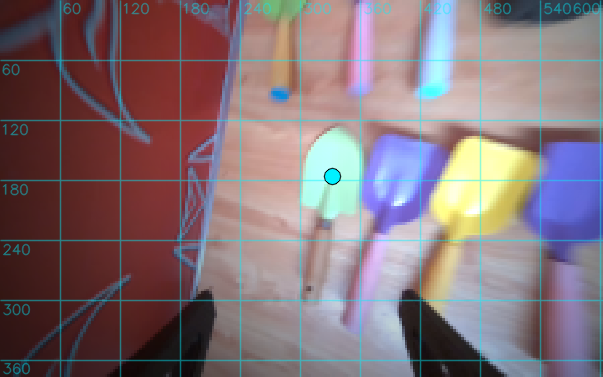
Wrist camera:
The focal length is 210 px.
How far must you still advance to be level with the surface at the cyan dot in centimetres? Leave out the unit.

17.6

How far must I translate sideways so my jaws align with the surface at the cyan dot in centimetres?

3.5 to the right

